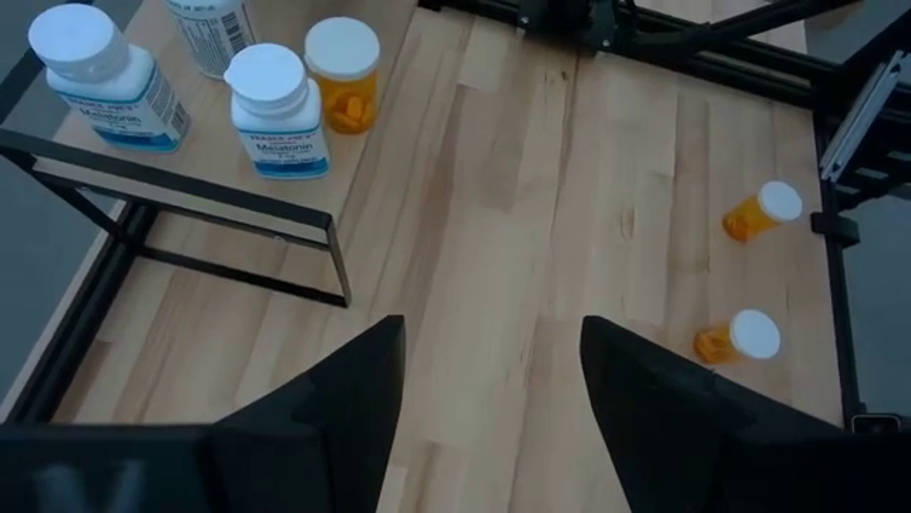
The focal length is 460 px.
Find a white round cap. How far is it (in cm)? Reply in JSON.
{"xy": [343, 42], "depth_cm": 28.1}
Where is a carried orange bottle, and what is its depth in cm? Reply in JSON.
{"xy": [773, 207], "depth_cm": 47.5}
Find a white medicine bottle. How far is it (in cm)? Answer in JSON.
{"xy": [214, 20], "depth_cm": 29.6}
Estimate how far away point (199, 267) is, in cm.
43.2
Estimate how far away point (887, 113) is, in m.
0.62
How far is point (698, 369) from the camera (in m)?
0.08
